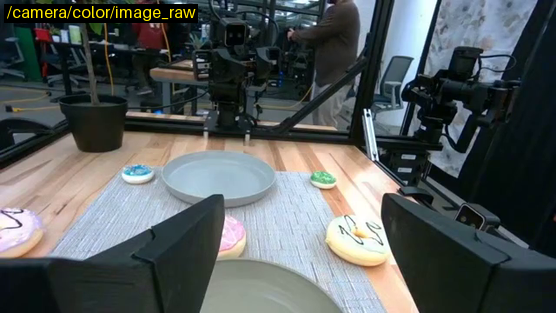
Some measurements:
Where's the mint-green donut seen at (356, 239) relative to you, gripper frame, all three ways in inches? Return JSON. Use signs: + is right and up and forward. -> {"right_in": 3.3, "up_in": -6.1, "forward_in": 7.7}
